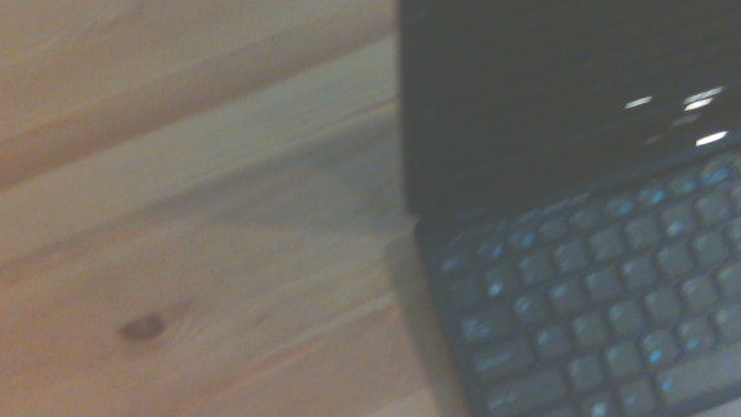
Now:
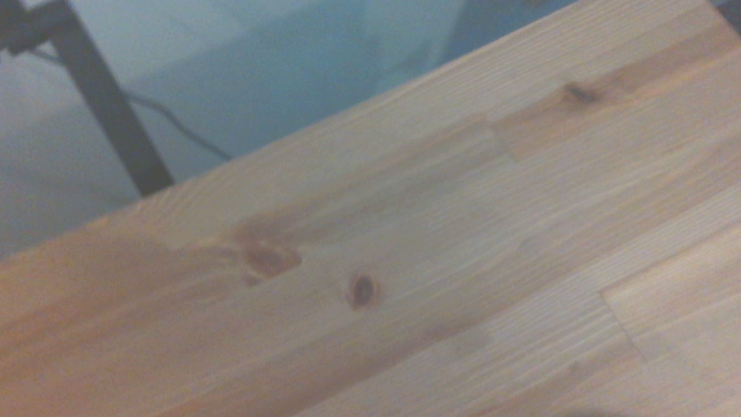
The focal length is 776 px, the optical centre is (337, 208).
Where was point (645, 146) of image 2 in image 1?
out of view
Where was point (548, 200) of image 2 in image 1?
out of view
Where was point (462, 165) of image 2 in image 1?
out of view
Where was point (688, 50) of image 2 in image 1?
out of view
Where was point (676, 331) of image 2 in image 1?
out of view
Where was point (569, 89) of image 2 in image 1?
out of view
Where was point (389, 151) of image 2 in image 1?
out of view
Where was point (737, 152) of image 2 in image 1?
out of view
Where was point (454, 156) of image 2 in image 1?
out of view
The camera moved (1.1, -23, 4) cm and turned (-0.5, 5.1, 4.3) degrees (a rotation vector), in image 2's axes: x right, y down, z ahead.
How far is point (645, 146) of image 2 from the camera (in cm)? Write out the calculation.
In image 1: out of view, so can't triangulate
Depth by eye ≈ 49.5 cm
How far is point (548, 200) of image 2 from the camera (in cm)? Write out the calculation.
In image 1: out of view, so can't triangulate
Depth by eye ≈ 48.3 cm
